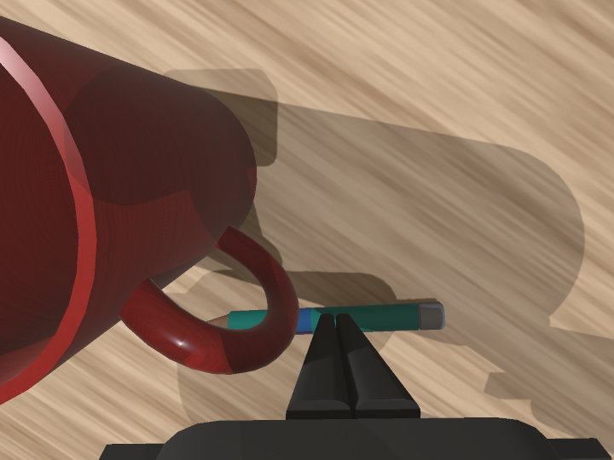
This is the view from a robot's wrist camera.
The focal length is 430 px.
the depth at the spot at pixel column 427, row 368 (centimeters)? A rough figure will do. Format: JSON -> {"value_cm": 18}
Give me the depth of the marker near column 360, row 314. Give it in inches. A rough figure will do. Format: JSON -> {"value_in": 7}
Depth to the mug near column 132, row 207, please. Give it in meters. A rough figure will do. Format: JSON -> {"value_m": 0.08}
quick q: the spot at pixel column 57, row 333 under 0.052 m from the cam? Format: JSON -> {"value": false}
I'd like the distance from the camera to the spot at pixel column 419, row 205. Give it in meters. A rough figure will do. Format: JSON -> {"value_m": 0.17}
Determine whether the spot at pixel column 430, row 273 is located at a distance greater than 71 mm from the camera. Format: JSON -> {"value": true}
